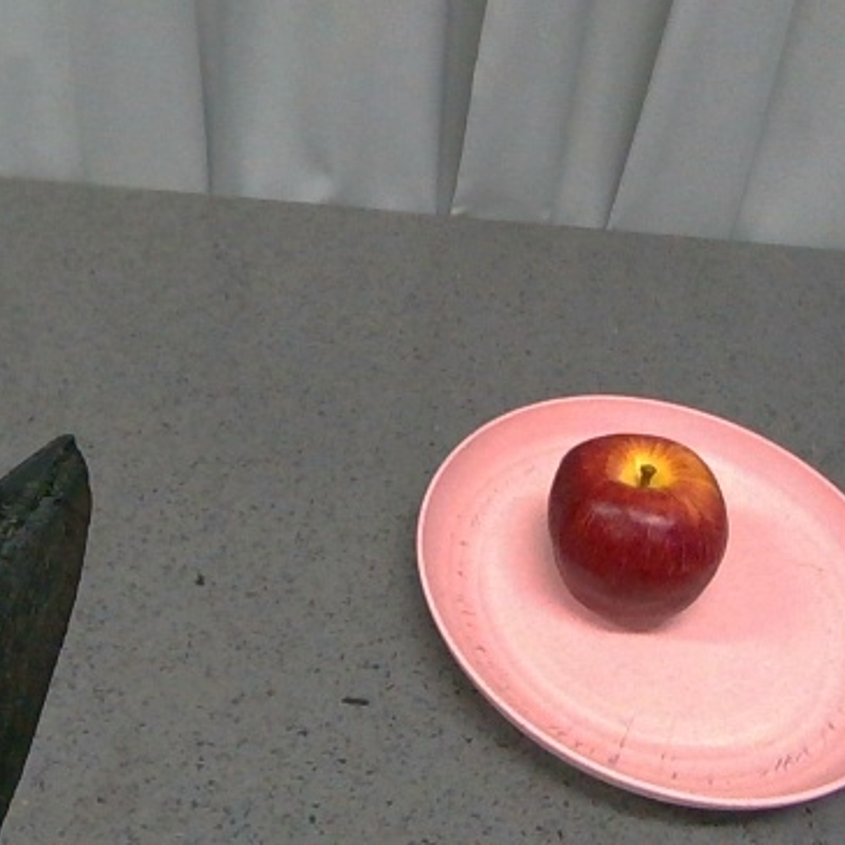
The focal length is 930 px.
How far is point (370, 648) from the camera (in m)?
0.408
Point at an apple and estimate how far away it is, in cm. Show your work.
Location: (639, 518)
Edges: (638, 435), (638, 627)
Size in pixels = 627 - 435 = 192 px
True size ≈ 8.3 cm
Distance from the camera = focal length * true size / size in pixels = 930 * 8.3 / 192 = 40.2 cm
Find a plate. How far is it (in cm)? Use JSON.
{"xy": [767, 695], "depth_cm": 39.6}
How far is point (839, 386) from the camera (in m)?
0.596
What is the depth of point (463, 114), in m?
0.716
